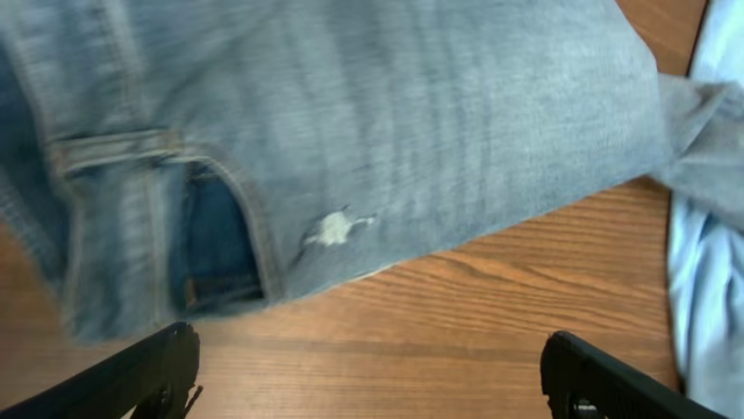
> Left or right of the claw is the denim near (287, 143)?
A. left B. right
A
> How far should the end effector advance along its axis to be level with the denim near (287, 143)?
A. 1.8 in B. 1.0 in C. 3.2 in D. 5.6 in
D
